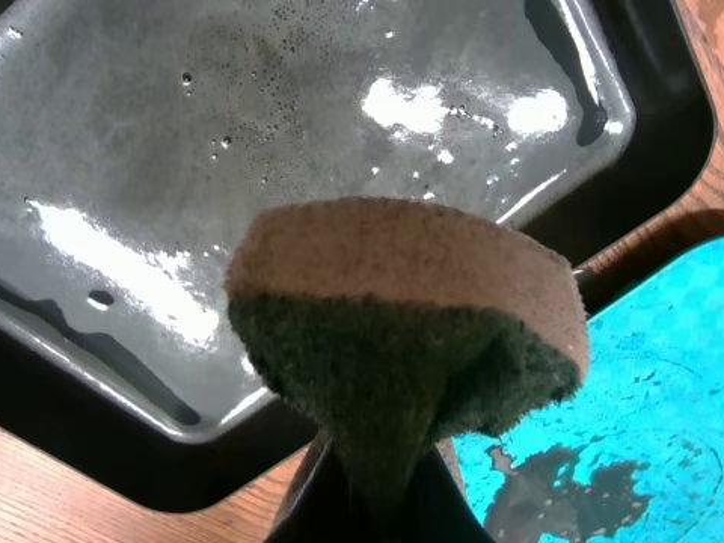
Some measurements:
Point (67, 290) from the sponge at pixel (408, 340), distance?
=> 19 cm
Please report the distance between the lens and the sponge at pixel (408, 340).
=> 6 cm
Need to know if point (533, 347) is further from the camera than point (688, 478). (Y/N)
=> N
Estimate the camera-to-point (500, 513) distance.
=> 30 cm
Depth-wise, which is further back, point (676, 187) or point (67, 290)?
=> point (67, 290)
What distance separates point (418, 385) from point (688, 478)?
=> 34 cm
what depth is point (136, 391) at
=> 23 cm
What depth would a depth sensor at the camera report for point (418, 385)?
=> 6 cm
